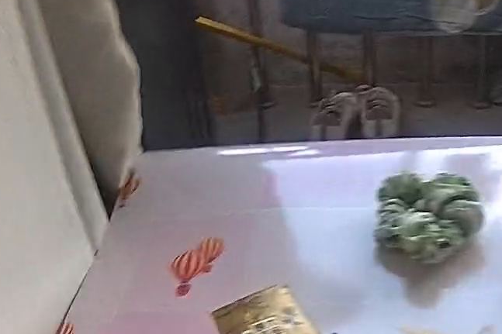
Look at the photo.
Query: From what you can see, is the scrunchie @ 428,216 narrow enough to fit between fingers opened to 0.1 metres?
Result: Yes
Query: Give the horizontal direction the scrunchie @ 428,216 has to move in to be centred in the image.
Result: left
